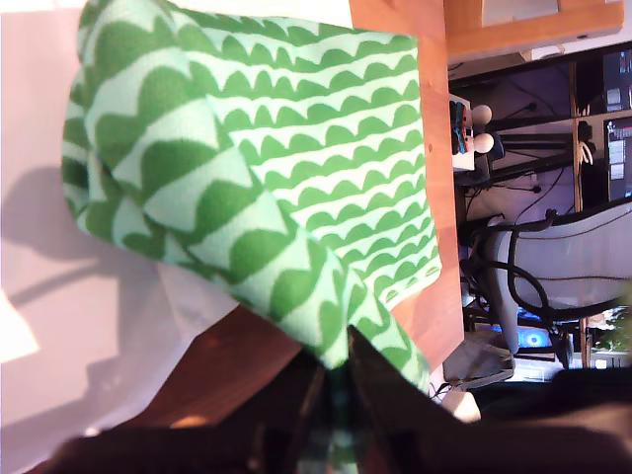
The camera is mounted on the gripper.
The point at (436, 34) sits 0.5 m from the camera.
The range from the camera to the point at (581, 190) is 2.9 m.
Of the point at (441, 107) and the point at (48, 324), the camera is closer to the point at (48, 324).
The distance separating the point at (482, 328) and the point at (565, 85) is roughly 1.7 m.
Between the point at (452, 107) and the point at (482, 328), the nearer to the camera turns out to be the point at (452, 107).
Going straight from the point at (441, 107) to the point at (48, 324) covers 0.4 m.
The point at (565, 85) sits 2.9 m from the camera.
